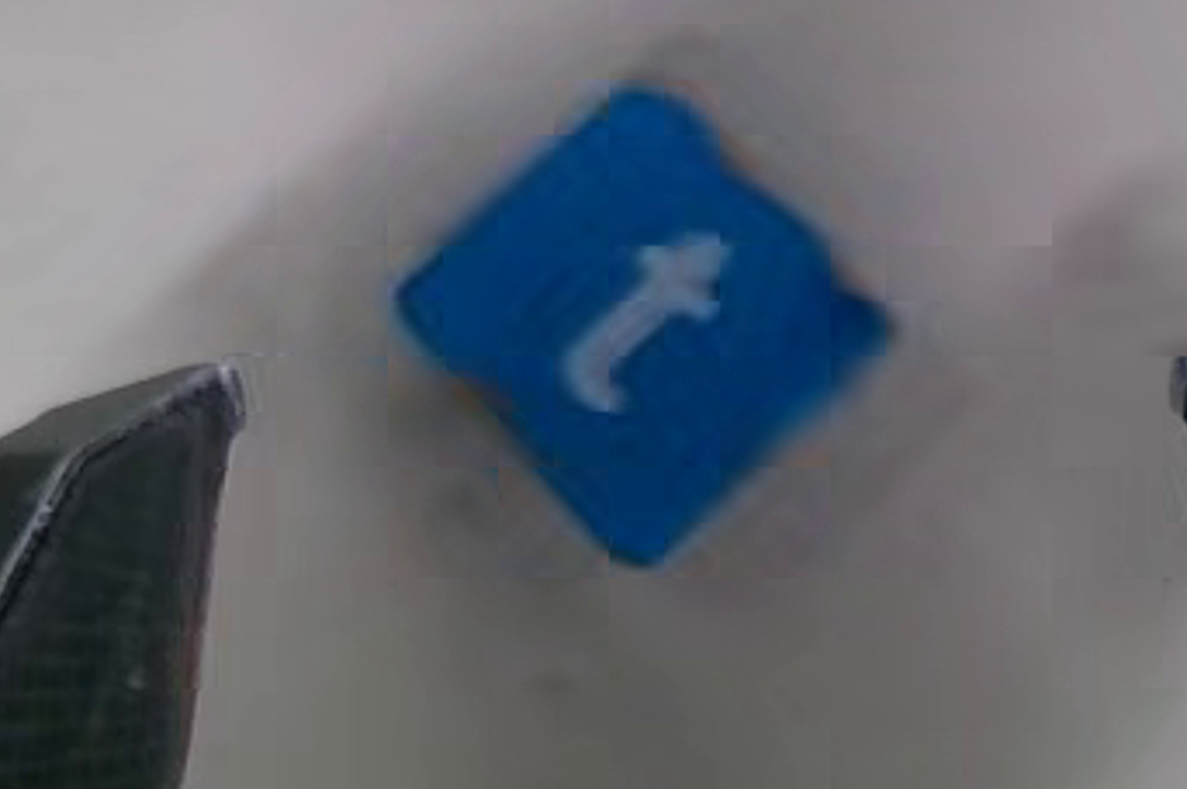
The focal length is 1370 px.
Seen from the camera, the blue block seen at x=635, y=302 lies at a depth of 11.3 cm.
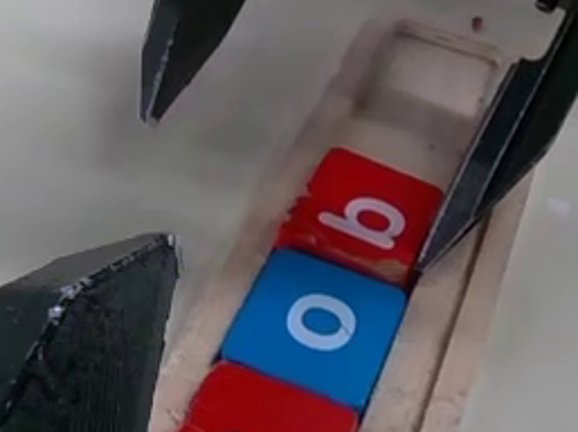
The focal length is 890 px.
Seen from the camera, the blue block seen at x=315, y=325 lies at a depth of 18.4 cm.
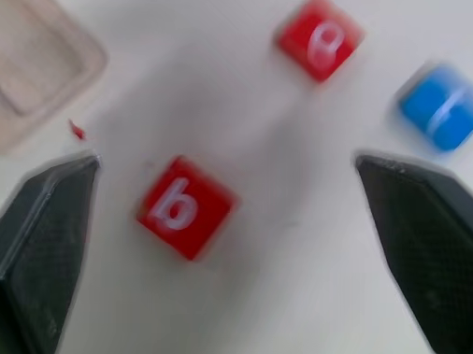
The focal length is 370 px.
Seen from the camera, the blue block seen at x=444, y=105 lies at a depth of 16.3 cm.
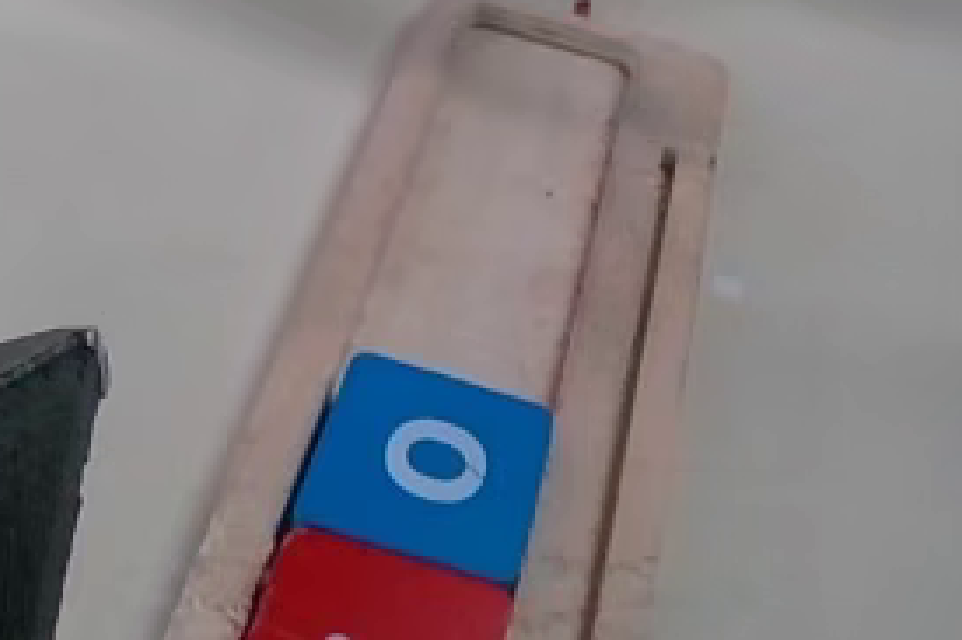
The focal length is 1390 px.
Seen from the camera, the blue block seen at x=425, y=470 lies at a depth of 18.6 cm.
